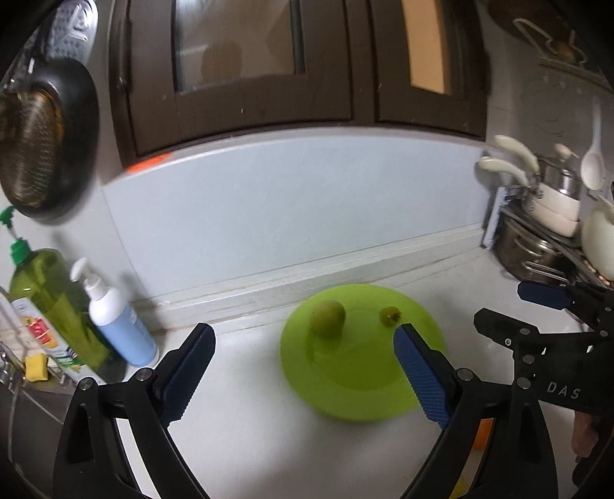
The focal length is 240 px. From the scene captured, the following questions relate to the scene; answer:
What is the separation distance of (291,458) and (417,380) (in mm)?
201

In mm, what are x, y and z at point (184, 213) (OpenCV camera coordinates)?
(-153, -60, 269)

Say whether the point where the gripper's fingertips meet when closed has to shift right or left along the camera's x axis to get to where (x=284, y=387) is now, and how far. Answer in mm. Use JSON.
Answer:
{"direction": "left", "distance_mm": 24}

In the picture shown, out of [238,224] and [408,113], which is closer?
[238,224]

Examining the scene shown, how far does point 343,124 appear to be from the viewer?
0.324 metres

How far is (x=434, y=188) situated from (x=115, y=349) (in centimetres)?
59.4

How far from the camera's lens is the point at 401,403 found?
214mm

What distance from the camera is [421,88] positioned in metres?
0.314

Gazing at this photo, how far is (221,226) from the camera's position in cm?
29.6

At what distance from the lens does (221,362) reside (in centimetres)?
29.4

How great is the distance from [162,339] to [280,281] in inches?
8.83

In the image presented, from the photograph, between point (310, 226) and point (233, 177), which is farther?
point (310, 226)

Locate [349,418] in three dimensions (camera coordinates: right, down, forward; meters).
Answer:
(0.048, 0.169, 0.207)

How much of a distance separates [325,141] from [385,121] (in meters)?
0.157

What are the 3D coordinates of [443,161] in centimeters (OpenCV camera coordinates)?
(24.9, -17.6, 33.8)

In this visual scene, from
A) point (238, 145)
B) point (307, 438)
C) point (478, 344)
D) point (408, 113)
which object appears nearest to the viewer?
point (307, 438)

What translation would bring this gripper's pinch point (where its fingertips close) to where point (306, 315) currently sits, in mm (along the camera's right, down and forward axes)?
(5, 45, 206)

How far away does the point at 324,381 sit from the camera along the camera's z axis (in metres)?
0.256

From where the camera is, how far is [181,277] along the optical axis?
0.316m

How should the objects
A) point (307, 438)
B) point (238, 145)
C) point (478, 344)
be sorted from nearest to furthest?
point (307, 438) < point (238, 145) < point (478, 344)

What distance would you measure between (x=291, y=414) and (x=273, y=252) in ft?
0.729

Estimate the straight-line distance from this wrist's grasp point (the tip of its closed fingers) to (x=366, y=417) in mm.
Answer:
168

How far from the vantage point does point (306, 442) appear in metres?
0.201

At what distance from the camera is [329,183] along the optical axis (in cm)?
30.7

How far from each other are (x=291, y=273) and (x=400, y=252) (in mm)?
202

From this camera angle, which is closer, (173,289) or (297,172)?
(297,172)

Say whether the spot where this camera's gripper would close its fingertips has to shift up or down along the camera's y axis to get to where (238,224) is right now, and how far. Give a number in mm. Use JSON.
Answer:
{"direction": "up", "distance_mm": 83}
